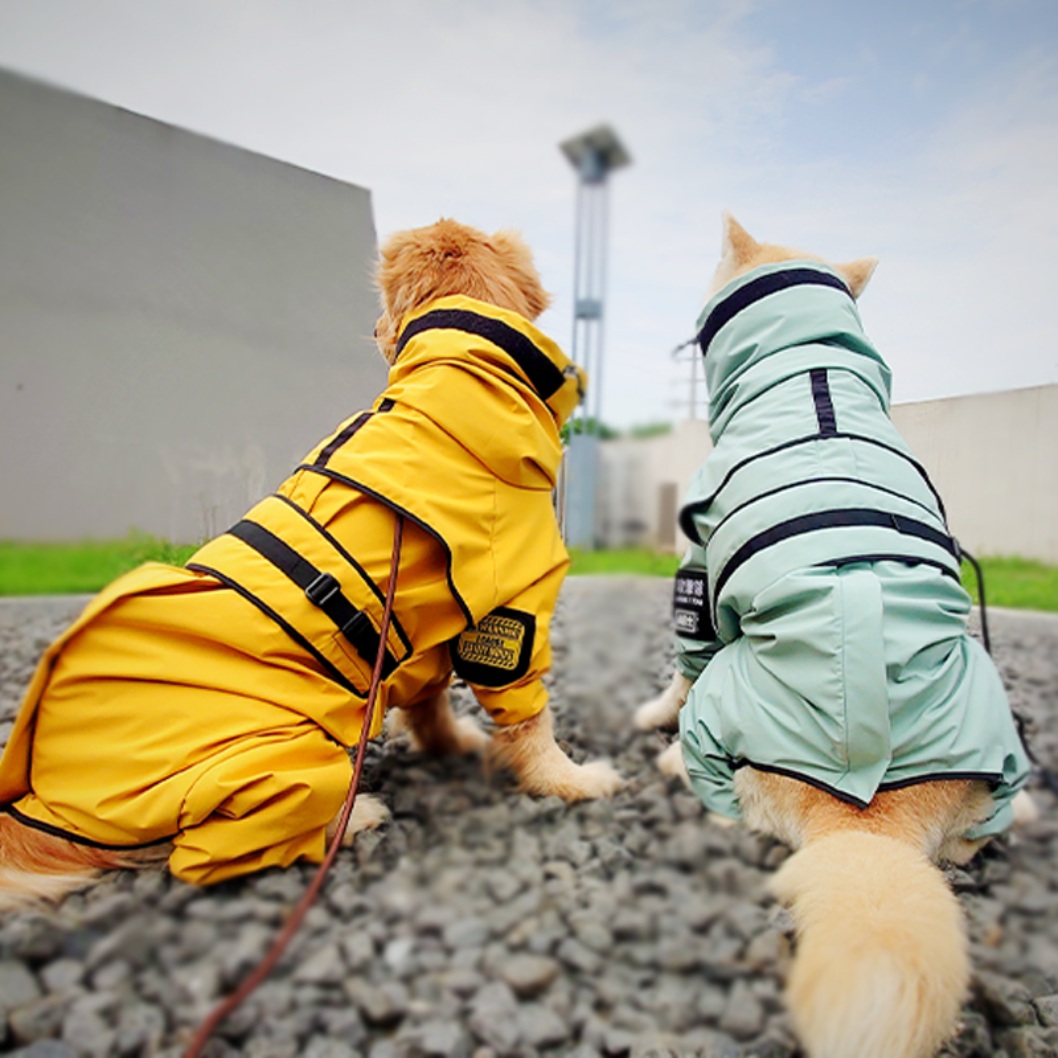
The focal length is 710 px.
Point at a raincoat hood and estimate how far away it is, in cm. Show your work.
Location: (492, 381)
Edges: (407, 315), (561, 450)
Apparent size = sqrt((561 - 407)**2 + (450 - 315)**2) = 205 px
Physical size ~ 19.8 cm
Depth = focal length * physical size / apparent size = 710 * 19.8 / 205 = 68.6 cm
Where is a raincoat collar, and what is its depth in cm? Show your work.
Location: (782, 329)
Edges: (702, 352), (858, 318)
Apparent size = sqrt((858 - 702)**2 + (352 - 318)**2) = 160 px
Physical size ~ 16.8 cm
Depth = focal length * physical size / apparent size = 710 * 16.8 / 160 = 74.5 cm
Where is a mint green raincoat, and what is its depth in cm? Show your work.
Location: (824, 570)
Edges: (757, 269), (872, 796)
Apparent size = sqrt((872 - 757)**2 + (796 - 269)**2) = 539 px
Physical size ~ 46.1 cm
Depth = focal length * physical size / apparent size = 710 * 46.1 / 539 = 60.7 cm
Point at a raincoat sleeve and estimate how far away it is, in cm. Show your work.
Location: (511, 652)
Edges: (489, 714), (557, 566)
Apparent size = sqrt((557 - 489)**2 + (714 - 566)**2) = 163 px
Physical size ~ 16.3 cm
Depth = focal length * physical size / apparent size = 710 * 16.3 / 163 = 71.0 cm
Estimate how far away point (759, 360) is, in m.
0.742
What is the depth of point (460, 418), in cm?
65.3
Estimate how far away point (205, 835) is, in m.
0.489
